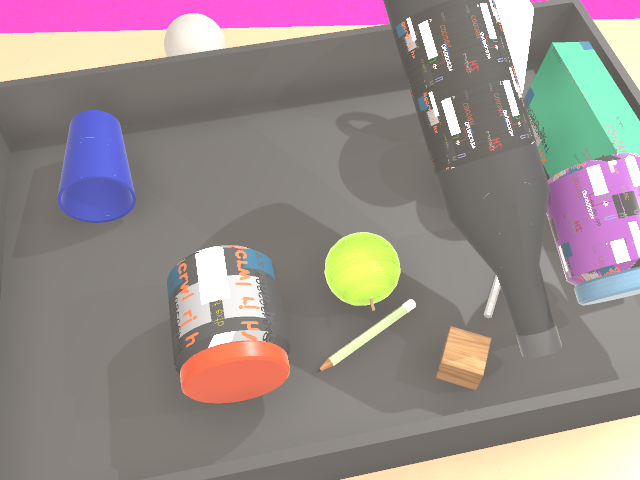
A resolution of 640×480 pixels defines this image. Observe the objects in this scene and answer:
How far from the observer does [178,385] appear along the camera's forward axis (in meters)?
0.533

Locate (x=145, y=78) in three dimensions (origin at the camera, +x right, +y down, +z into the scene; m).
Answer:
(-0.169, -0.156, 0.645)

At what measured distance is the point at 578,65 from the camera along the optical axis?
0.597 meters

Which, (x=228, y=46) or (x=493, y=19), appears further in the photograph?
(x=228, y=46)

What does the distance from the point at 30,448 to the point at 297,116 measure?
1.294 feet

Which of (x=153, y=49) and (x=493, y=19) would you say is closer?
(x=493, y=19)

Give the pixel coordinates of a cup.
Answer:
(95, 160)

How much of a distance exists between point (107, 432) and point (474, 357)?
28.7 cm

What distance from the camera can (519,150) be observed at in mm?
462

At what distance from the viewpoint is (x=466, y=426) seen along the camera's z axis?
444mm

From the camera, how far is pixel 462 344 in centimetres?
51.3

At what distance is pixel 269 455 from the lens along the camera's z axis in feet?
1.410

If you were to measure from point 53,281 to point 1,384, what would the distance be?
0.097 m

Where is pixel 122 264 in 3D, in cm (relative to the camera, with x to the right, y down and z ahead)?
(-17.7, 2.2, 59.6)

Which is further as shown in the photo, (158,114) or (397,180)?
(158,114)

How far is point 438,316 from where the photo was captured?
563 mm

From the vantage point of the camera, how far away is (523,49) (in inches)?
22.52

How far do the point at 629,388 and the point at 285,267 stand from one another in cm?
28.9

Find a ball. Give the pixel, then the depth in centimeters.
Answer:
(193, 35), 68.0 centimeters
